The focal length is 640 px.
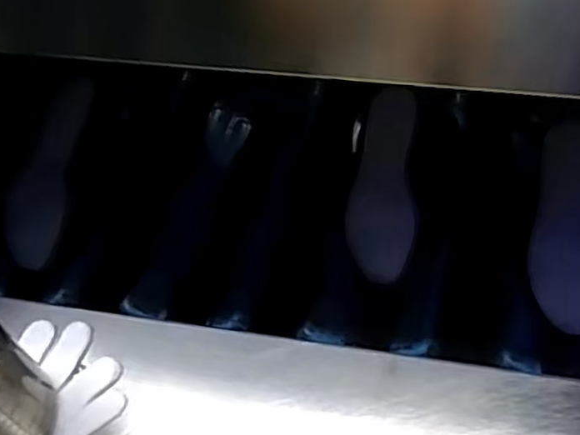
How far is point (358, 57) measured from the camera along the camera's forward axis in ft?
2.524

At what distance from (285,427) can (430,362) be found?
0.136 metres

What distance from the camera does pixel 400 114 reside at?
0.714 metres

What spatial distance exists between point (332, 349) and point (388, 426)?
83 mm

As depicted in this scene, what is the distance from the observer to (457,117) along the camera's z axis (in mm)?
800

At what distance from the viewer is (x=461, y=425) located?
526mm

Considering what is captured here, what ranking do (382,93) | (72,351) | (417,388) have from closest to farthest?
(417,388), (72,351), (382,93)

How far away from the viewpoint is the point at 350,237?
0.703 metres

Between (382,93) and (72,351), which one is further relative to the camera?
(382,93)

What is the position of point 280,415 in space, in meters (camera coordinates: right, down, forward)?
(-0.007, 0.167, 0.554)

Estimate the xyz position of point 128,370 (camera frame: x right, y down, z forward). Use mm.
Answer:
(-142, 136, 600)

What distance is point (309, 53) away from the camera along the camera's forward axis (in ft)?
2.548

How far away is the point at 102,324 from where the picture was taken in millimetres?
635

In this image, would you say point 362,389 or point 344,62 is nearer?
point 362,389

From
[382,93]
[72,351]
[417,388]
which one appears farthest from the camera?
[382,93]

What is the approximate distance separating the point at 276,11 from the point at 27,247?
39.2cm

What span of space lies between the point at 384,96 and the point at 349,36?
9.4cm

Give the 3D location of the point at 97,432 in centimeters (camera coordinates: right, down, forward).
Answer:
(-16.2, 18.2, 57.5)

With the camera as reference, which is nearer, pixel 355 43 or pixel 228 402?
pixel 228 402

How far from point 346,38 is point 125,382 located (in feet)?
1.475

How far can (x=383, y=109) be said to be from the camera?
722 millimetres

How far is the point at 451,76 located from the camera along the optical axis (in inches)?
29.09
